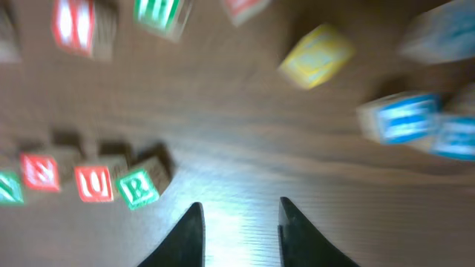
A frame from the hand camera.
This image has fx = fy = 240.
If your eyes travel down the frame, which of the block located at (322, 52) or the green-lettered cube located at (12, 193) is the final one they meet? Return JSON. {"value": "the green-lettered cube"}
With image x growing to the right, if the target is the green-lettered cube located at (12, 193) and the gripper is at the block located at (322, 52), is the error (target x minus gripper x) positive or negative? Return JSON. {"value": "negative"}
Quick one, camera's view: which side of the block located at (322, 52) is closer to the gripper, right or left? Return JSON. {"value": "left"}
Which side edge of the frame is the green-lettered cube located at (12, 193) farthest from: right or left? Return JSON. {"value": "right"}
